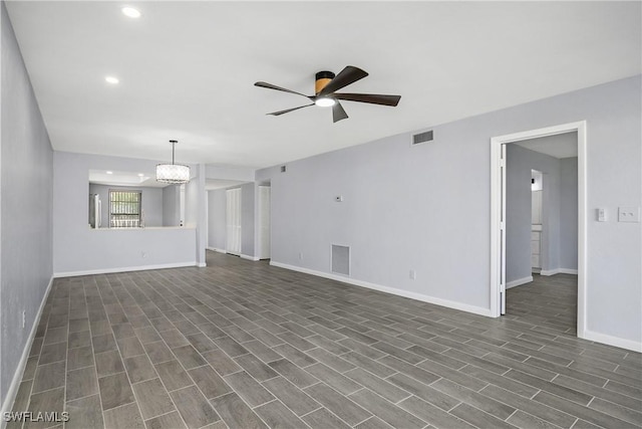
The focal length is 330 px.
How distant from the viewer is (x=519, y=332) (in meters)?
3.51

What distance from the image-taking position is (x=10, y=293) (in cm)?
222

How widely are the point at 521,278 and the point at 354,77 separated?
208 inches

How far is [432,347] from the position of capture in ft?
10.1

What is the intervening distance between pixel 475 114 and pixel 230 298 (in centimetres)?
420

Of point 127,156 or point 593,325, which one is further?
point 127,156

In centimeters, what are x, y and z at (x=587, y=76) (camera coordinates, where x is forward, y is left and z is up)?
(302, -246, 127)

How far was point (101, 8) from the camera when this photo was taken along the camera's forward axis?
2035 mm

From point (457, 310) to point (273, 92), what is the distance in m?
3.51

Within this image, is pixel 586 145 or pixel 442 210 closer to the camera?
pixel 586 145

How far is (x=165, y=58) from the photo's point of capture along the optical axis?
2.70 metres

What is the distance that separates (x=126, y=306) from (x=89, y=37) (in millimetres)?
3360

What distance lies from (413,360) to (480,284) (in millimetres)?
1823

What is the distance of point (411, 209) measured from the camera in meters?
4.90

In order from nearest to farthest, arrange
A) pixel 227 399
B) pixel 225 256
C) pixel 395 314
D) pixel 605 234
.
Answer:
pixel 227 399
pixel 605 234
pixel 395 314
pixel 225 256

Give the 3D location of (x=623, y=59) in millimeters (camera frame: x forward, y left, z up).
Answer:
(2686, -2489, 1271)

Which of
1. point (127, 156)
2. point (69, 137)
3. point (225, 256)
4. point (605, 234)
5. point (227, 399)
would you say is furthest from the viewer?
point (225, 256)

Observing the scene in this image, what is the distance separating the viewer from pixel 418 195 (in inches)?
189

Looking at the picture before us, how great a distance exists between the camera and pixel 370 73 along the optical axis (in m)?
2.95

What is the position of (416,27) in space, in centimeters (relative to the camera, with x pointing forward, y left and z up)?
(225, -66, 129)

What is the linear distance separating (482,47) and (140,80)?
3024 mm

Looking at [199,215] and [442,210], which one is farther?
[199,215]

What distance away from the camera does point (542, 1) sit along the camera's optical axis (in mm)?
1975
